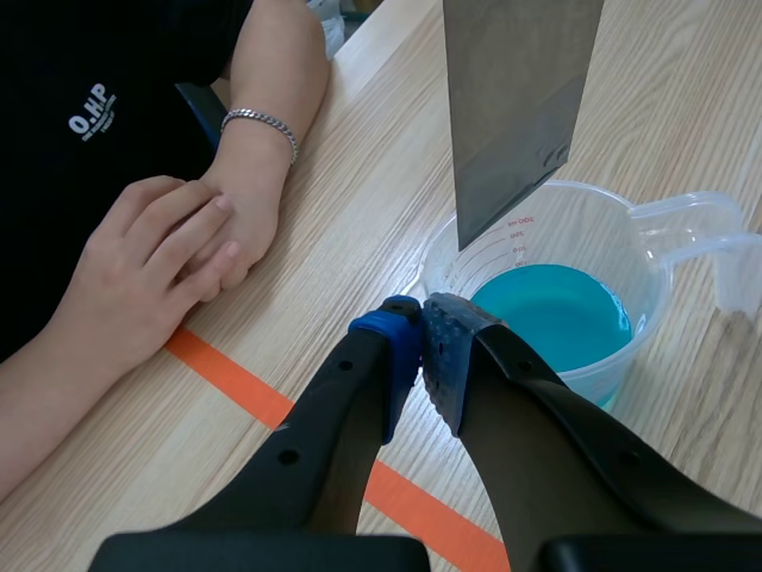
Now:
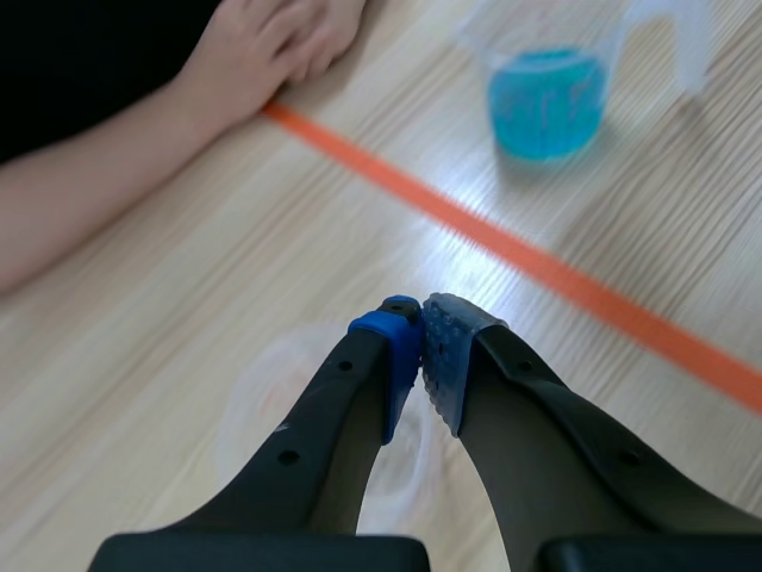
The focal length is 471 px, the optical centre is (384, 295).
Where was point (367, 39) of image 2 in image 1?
[291, 232]
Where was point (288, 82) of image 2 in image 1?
[199, 298]
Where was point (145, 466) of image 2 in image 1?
out of view
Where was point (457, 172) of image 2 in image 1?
[435, 444]
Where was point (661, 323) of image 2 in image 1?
out of view
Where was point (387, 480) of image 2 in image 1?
out of view
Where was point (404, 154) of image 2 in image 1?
hidden
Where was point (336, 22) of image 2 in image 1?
[247, 227]
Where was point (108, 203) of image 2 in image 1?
out of view
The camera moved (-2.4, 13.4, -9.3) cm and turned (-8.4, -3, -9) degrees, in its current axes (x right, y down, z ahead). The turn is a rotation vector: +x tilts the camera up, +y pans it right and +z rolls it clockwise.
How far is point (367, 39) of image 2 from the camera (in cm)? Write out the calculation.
Same point in image 1: (291, 232)
Lens distortion: small
With the camera's turn undone = (291, 232) rotated by (8.4, 3, 9) degrees = (330, 149)
Disparity in y = 149 - 39 = 110 px
Pixels from centre = 149 - 295 = -146 px
Depth = (focal length * move down - pixels from centre * move ahead) / disparity = (471 * 13.4 - (-146) * (-9.3)) / 110 = (6311.4 - 1357.8) / 110 = 4953.6 / 110 = 45.0 cm
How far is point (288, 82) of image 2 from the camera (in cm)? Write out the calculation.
Same point in image 1: (199, 298)
Lens distortion: small
With the camera's turn undone = (199, 298) rotated by (8.4, 3, 9) degrees = (232, 202)
Disparity in y = 202 - 82 = 120 px
Pixels from centre = 202 - 295 = -93 px
Depth = (focal length * move down - pixels from centre * move ahead) / disparity = (471 * 13.4 - (-93) * (-9.3)) / 120 = (6311.4 - 864.9) / 120 = 5446.5 / 120 = 45.4 cm
